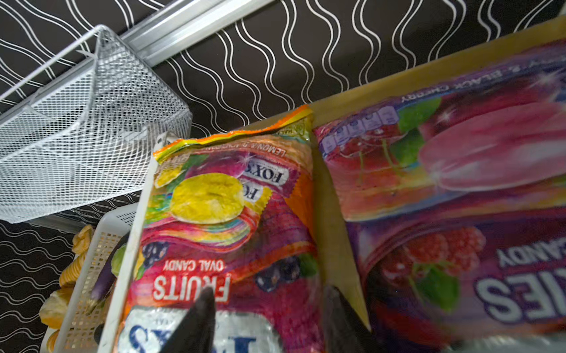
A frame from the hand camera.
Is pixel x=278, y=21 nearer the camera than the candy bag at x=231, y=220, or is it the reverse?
candy bag at x=231, y=220
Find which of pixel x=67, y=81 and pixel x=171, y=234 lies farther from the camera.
pixel x=67, y=81
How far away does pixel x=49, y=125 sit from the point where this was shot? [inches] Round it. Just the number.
12
